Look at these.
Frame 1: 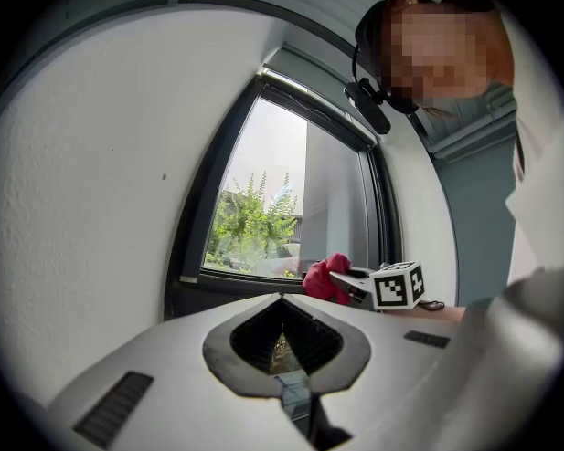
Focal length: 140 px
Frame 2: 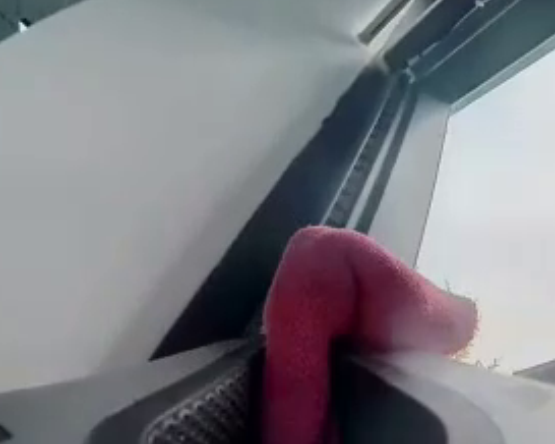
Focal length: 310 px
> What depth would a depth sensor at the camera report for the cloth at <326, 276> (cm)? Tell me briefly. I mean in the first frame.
Approximately 32 cm.
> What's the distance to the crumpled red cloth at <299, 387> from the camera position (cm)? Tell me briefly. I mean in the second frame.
About 9 cm.
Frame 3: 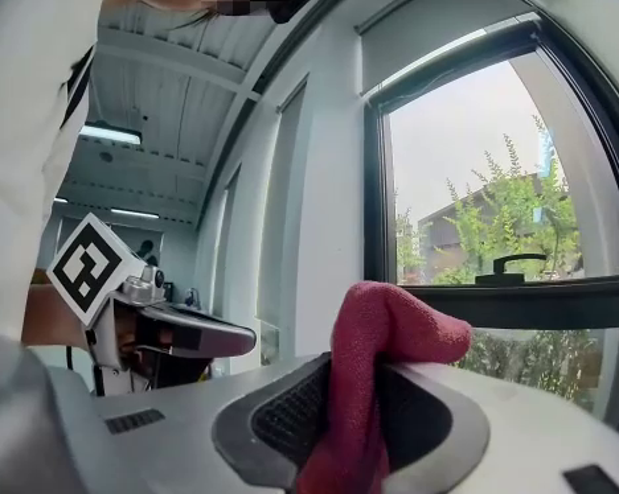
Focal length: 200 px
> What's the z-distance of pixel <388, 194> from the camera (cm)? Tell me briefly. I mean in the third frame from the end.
Roughly 57 cm.
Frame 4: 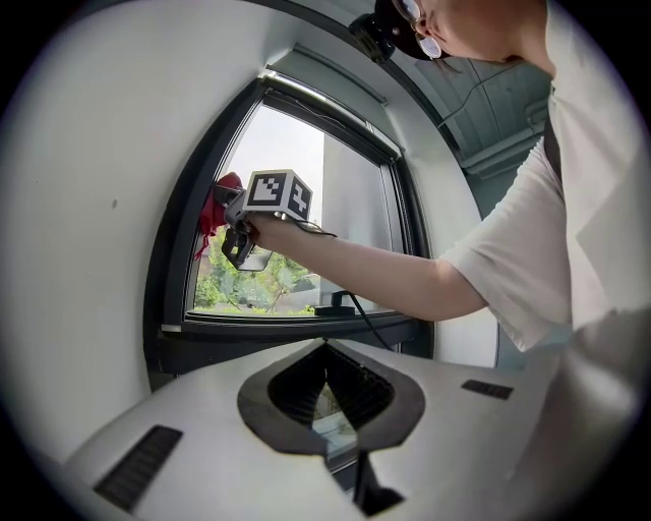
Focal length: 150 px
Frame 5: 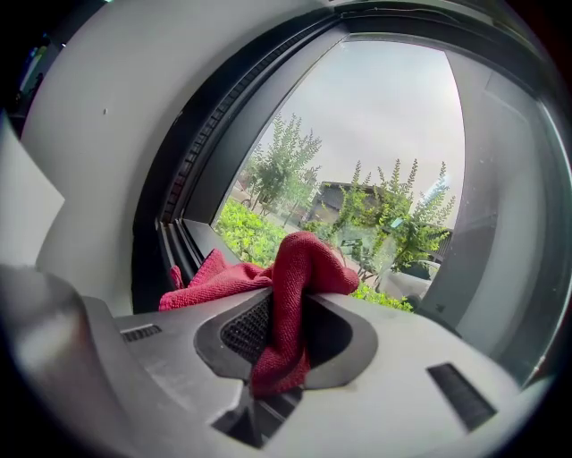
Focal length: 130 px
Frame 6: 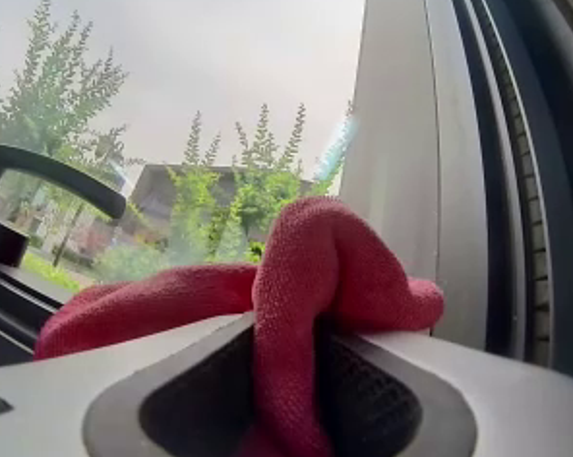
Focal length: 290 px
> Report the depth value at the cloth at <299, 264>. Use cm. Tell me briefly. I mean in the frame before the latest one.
10 cm or so.
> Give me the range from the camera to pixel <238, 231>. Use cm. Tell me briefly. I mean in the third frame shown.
The camera is 132 cm from pixel <238, 231>.
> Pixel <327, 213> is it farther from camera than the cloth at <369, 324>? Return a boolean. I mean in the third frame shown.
True
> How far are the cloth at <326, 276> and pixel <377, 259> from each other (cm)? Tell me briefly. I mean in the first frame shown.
Looks like 36 cm.
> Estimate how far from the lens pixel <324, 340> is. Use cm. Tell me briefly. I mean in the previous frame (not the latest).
Roughly 7 cm from the viewpoint.
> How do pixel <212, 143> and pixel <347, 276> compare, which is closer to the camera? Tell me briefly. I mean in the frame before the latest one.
Pixel <347, 276>.
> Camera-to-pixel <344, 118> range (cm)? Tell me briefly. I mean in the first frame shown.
Approximately 55 cm.
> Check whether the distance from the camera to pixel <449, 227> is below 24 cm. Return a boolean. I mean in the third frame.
False
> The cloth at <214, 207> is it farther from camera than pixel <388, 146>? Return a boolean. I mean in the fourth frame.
False
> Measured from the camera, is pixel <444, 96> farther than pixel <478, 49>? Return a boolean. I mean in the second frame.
True
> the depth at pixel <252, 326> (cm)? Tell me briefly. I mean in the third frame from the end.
It's roughly 23 cm from the lens.
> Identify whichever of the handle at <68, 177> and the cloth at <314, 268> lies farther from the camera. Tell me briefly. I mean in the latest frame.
The handle, I'd say.
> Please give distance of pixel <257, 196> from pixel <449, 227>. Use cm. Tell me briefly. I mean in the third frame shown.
I get 123 cm.
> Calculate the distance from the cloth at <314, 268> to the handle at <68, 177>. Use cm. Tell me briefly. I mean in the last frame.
~14 cm
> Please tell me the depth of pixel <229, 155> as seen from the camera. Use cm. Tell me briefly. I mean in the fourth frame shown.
Estimated at 29 cm.
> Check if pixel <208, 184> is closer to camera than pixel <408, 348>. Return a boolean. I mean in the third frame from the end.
True
